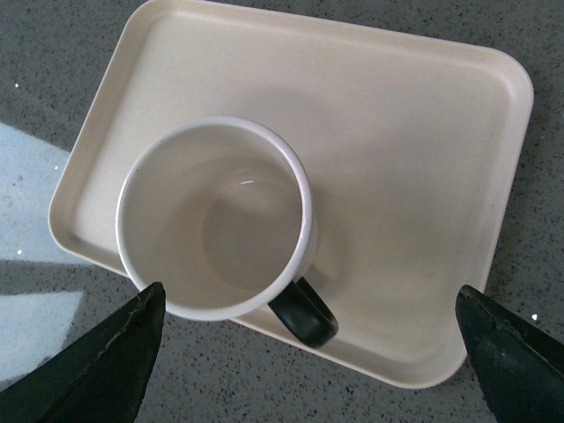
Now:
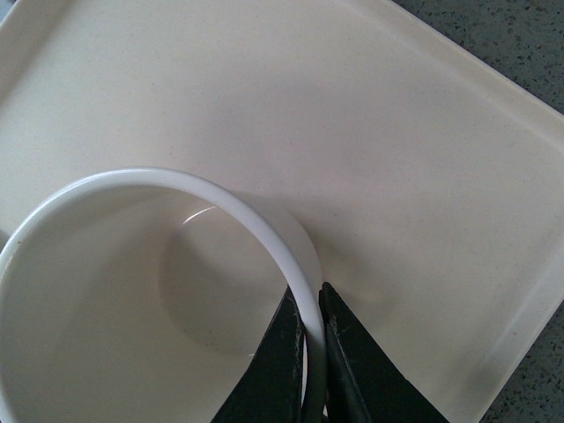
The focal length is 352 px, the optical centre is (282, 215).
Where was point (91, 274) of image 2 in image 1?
[173, 226]
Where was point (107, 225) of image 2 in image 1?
[176, 188]
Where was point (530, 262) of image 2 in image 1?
[486, 151]
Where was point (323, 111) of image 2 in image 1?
[299, 101]
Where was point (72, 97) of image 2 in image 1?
[136, 149]
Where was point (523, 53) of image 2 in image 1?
[426, 17]
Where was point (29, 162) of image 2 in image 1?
[118, 198]
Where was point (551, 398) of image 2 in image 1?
[545, 247]
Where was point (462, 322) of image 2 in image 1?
[450, 211]
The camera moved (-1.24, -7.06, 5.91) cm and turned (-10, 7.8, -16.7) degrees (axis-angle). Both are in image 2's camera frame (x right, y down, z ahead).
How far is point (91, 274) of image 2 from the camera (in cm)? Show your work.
In image 1: (173, 226)
Lens distortion: small
Without the rotation = (173, 226) rotated by (10, -7.8, 16.7) degrees = (127, 122)
Parallax in y = 122 - 274 = -152 px
Pixels from centre = 122 - 215 = -93 px
Depth = (focal length * move down - pixels from centre * move ahead) / parallax = (352 * (-7.06) - (-93) * 5.91) / (-152) = (-2485.12 - (-549.63)) / (-152) = -1935.49 / (-152) = 12.7 cm
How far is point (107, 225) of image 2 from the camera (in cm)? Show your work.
In image 1: (176, 188)
Lens distortion: small
Without the rotation = (176, 188) rotated by (10, -7.8, 16.7) degrees = (140, 83)
Parallax in y = 83 - 225 = -142 px
Pixels from centre = 83 - 215 = -132 px
Depth = (focal length * move down - pixels from centre * move ahead) / parallax = (352 * (-7.06) - (-132) * 5.91) / (-142) = (-2485.12 - (-780.12)) / (-142) = -1705 / (-142) = 12.0 cm
